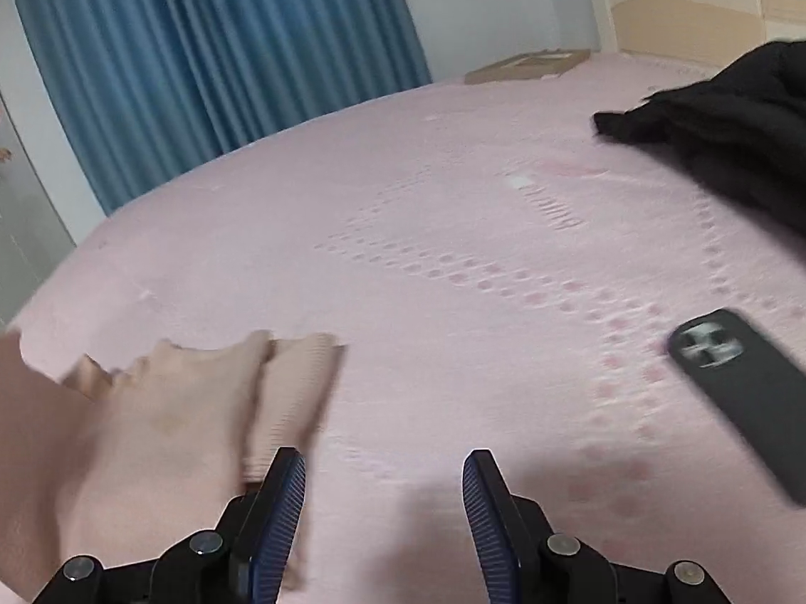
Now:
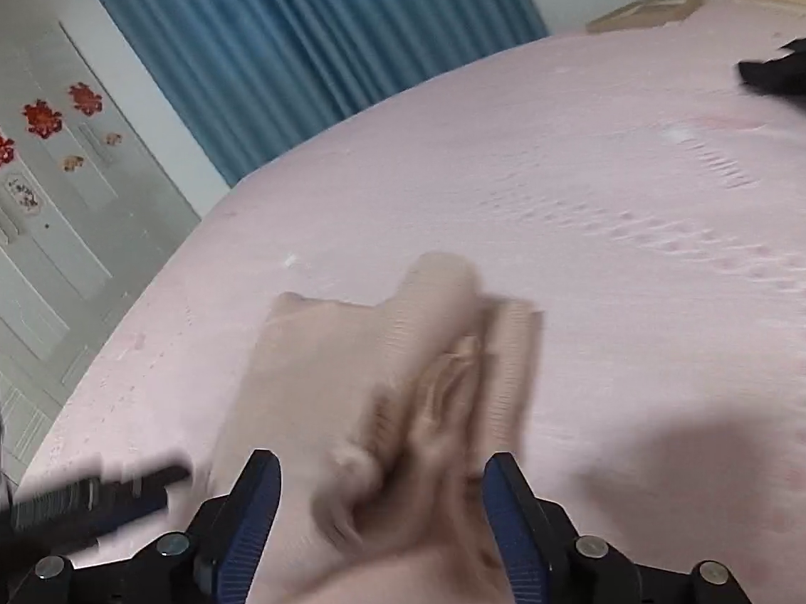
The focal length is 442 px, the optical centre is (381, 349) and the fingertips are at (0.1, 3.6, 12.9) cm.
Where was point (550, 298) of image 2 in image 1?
[355, 333]
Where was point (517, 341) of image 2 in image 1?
[312, 375]
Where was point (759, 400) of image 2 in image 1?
[545, 421]
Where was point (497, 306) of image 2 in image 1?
[304, 341]
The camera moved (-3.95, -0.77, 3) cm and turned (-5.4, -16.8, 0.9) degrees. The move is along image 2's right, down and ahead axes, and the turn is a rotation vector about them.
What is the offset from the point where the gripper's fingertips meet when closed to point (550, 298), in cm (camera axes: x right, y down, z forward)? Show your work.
In image 1: (355, 333)
Lens distortion: too large to triangulate
Estimated depth ≈ 29.0 cm
Right of the camera ≈ 11.8 cm
Down from the camera ≈ -3.6 cm
From the fingertips = (right, down, depth) − fingertips = (11.8, -3.6, 29.0) − (0.1, 3.6, 12.9) = (11.7, -7.2, 16.1) cm
Would the fingertips close on that exact spot? no
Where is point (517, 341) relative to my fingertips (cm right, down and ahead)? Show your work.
In image 1: (312, 375)
Lens distortion: too large to triangulate
Estimated depth ≈ 26.3 cm
Right of the camera ≈ 8.4 cm
Down from the camera ≈ -0.5 cm
From the fingertips = (right, down, depth) − fingertips = (8.4, -0.5, 26.3) − (0.1, 3.6, 12.9) = (8.3, -4.1, 13.4) cm
Would the fingertips close on that exact spot? no
